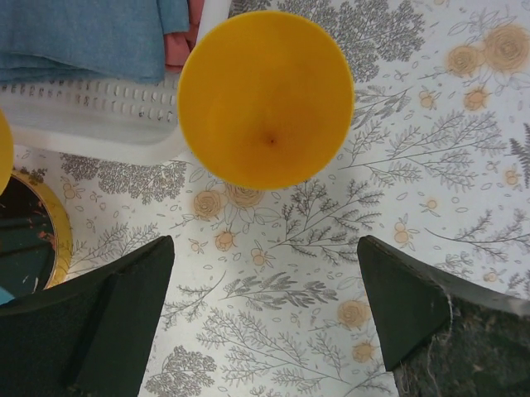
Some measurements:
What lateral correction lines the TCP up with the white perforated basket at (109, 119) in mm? 157 to the left
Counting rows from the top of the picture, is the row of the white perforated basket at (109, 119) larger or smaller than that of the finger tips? smaller
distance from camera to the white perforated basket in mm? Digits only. 319
